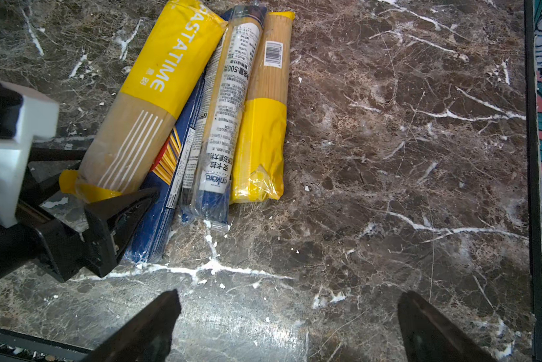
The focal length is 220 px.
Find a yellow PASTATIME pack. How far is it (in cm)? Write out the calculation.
Position in the image: (173, 59)
Edges: (149, 102), (202, 4)
Size in pixels = sqrt((202 - 149)^2 + (102 - 4)^2) = 111 px
True size: about 14.2 cm
Distance from the camera = focal length * true size / size in pixels = 220 * 14.2 / 111 = 28.1 cm
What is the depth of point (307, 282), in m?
0.282
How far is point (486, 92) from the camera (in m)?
0.353
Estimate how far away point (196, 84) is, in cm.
28.3
